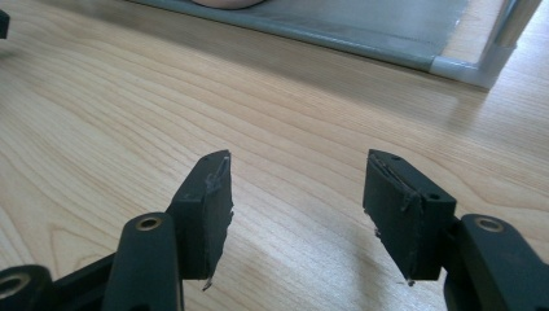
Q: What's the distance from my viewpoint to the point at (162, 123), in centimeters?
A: The point at (162, 123) is at a depth of 18.5 cm.
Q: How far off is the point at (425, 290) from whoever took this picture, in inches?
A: In camera coordinates, the point at (425, 290) has a depth of 4.2 in.
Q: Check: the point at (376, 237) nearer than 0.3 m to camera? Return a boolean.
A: true
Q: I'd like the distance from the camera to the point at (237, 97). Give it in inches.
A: The point at (237, 97) is at a depth of 7.5 in.
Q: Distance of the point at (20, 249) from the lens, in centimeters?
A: In this image, the depth of the point at (20, 249) is roughly 14.0 cm.
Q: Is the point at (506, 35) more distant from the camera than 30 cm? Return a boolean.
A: false
